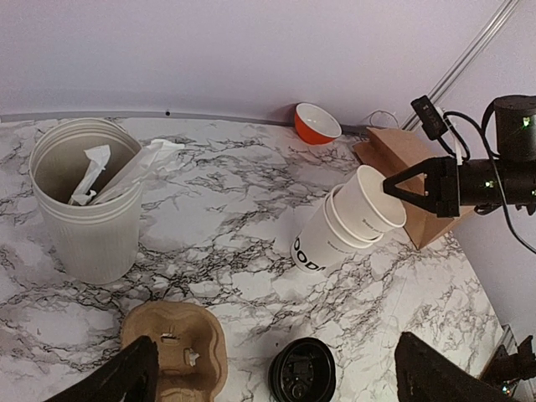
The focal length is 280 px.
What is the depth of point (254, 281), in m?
0.374
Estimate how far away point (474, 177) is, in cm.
26.2
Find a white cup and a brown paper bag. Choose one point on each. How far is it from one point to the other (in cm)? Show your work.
White cup: pixel (369, 213), depth: about 29.7 cm
Brown paper bag: pixel (394, 150), depth: about 60.9 cm
Gap across the image: about 22.3 cm
Depth gap = 60.9 - 29.7 = 31.2 cm
Total distance = sqrt(gap across the image^2 + depth gap^2) = sqrt(22.3^2 + 31.2^2) = 38.4 cm
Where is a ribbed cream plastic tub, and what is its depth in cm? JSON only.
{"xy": [94, 236], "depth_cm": 20.4}
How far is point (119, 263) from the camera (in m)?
0.271
